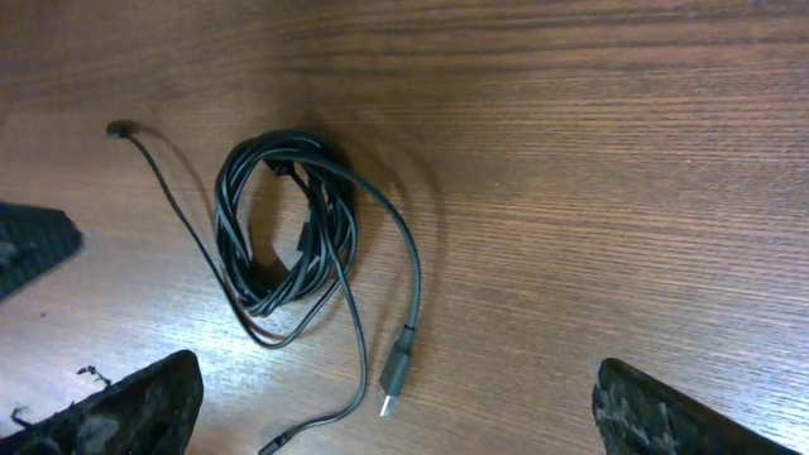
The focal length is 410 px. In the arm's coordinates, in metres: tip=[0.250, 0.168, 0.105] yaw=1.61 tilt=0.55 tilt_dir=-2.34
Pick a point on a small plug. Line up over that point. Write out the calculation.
Small plug: at (397, 364)
Spot straight below the gripper: (493, 289)
Offset right in the image ≈ -0.048 m
Offset up in the image ≈ -0.042 m
Image right, in the arm's axes = (cos(yaw), sin(yaw)) = (cos(1.61), sin(1.61)) = (-0.039, 0.999)
Image up, in the arm's axes = (-sin(yaw), cos(yaw)) = (-0.999, -0.039)
Move = offset right × image right + offset up × image up = -0.048 × (-0.039, 0.999) + (-0.042) × (-0.999, -0.039) = (0.044, -0.046) m
Target = tip + move = (0.250, 0.168) + (0.044, -0.046) = (0.294, 0.122) m
Length of the move = √(0.044² + (-0.046)²) = 0.064 m
Lined up before moving (within 0.02 m)? 0.064 ≥ 0.02, so no
